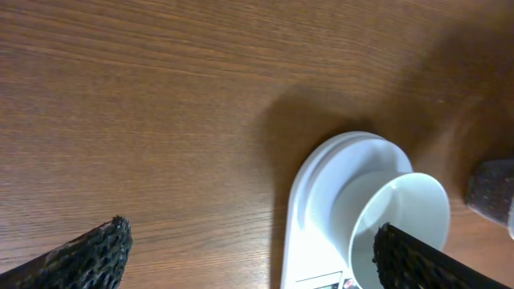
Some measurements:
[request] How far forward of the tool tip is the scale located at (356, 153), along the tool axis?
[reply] 15.6cm
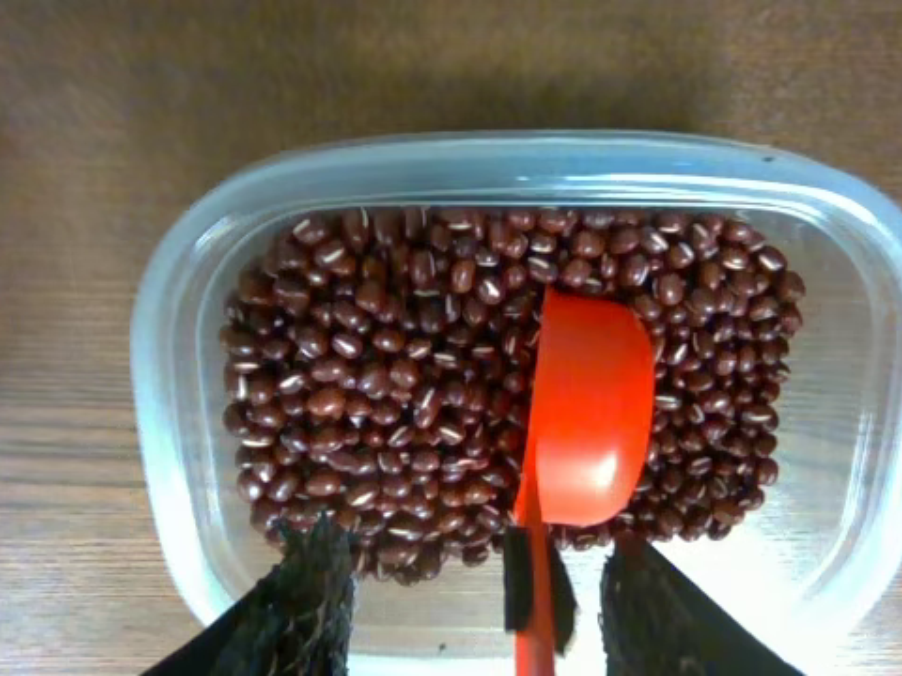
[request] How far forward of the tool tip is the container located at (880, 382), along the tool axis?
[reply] 4.2cm
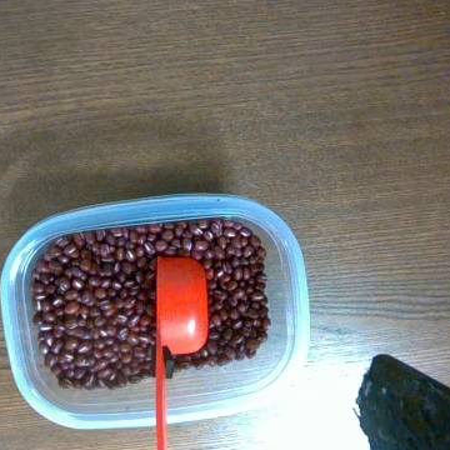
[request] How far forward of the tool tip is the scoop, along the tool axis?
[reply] 11.2cm
